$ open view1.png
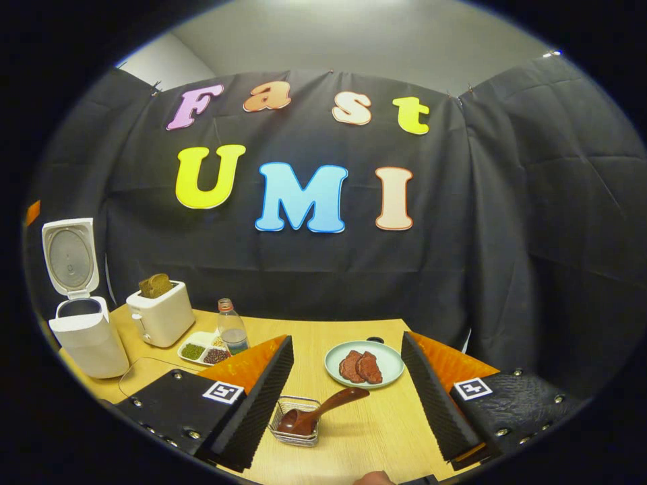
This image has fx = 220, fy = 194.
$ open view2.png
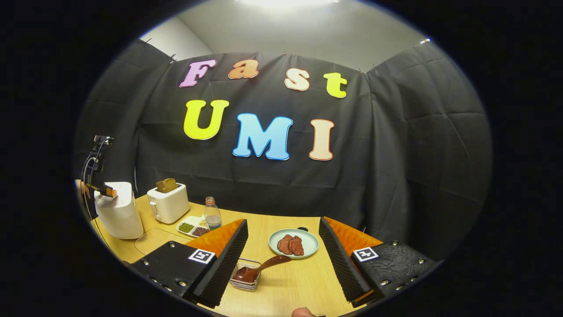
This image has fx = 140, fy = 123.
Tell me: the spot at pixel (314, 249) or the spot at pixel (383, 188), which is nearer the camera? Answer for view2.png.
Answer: spot at pixel (314, 249)
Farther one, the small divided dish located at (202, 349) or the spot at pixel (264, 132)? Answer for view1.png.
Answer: spot at pixel (264, 132)
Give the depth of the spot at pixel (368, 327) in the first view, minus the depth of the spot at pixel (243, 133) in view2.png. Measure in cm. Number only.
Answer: -17.9
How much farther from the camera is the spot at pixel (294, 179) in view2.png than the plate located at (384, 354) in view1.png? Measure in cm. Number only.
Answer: 37.1
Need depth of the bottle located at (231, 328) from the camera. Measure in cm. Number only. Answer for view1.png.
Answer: 39.4
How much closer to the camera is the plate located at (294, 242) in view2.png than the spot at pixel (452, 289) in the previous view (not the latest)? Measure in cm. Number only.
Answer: 31.0
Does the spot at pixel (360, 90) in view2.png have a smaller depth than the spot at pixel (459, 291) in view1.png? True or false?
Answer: false
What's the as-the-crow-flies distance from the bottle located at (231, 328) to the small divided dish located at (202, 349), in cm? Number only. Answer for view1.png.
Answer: 21.2
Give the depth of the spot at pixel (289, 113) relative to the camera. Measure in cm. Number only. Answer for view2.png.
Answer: 86.5
